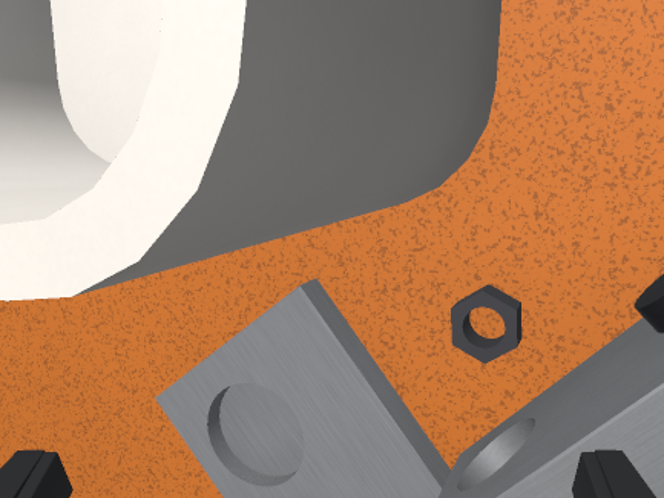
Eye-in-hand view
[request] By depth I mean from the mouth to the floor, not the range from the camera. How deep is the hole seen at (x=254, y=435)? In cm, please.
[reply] 0.6
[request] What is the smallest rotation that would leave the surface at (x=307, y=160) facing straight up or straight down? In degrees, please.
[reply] 90
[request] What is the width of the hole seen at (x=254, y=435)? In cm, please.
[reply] 3.2
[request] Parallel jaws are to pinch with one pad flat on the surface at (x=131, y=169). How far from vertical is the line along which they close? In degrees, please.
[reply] 0
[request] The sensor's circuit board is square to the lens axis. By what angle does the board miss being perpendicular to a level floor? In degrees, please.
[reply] 64
